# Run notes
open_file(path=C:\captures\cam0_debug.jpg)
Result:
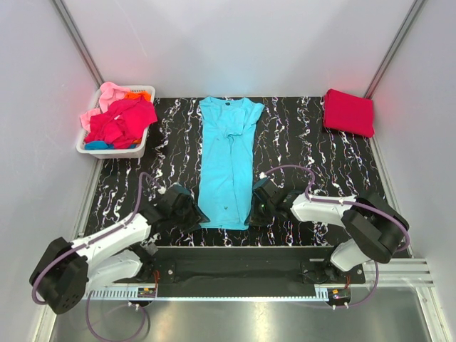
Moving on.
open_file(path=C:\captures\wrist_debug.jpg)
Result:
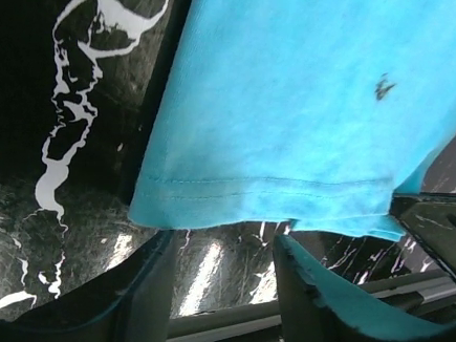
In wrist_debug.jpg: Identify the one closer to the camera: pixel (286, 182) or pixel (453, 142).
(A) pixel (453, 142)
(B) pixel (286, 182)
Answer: (B)
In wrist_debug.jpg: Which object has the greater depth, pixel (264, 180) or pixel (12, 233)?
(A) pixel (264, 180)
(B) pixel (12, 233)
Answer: (A)
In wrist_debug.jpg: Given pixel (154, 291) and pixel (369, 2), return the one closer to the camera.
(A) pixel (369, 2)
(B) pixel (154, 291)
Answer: (B)
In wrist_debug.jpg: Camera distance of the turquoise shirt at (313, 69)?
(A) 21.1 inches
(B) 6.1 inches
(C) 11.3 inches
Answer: (B)
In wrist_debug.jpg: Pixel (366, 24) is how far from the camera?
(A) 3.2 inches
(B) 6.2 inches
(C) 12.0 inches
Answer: (B)
